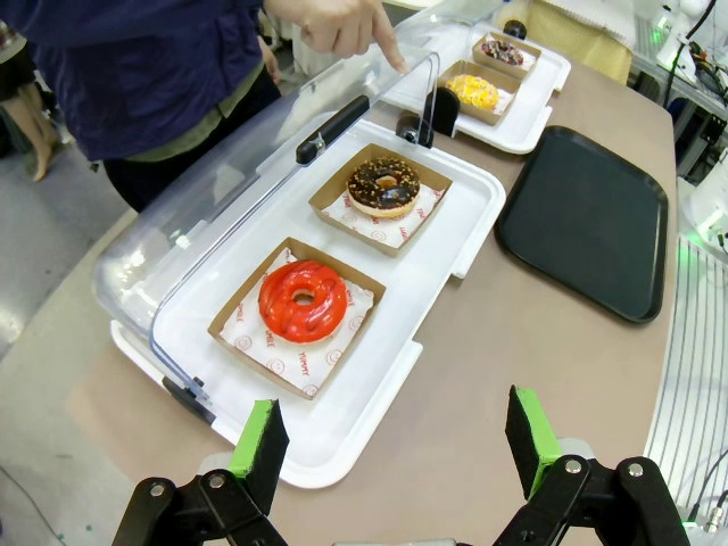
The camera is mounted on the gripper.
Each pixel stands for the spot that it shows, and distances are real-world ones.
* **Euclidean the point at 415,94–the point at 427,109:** 1.0 inches.
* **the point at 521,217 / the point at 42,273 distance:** 74.8 inches.
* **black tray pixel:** 592,216
